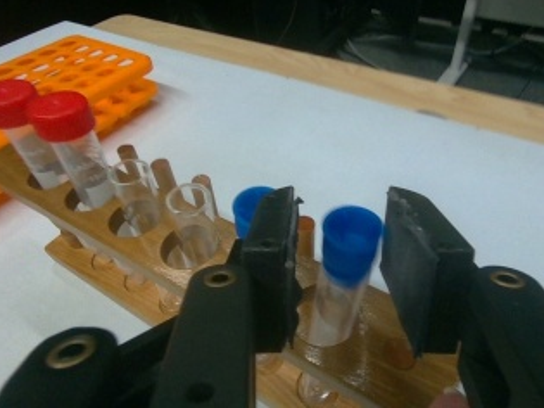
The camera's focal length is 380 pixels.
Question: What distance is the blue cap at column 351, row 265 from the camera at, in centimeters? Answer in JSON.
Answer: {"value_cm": 8.8}

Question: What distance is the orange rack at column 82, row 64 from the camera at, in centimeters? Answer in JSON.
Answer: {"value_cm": 34.7}

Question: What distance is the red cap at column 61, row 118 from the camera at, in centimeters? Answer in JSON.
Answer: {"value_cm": 13.3}

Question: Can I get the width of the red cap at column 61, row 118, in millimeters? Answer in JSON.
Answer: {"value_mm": 19}

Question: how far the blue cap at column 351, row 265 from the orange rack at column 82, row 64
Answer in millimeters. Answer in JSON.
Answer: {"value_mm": 367}

